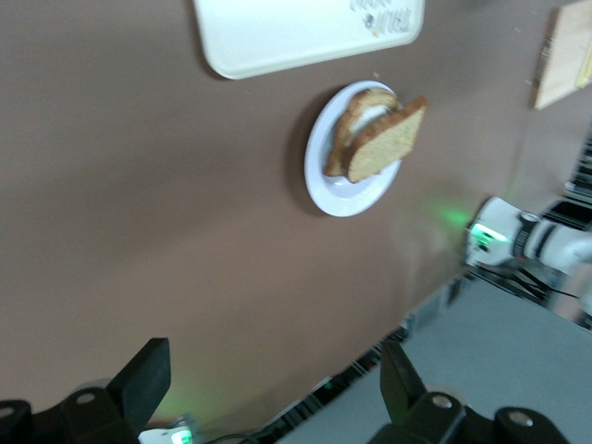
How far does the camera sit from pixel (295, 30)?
46.2cm.
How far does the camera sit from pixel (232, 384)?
66.3cm.
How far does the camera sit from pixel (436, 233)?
91.0cm.
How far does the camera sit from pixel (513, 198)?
113.8cm.
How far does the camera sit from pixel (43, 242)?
38.4cm.
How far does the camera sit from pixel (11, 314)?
39.2cm.
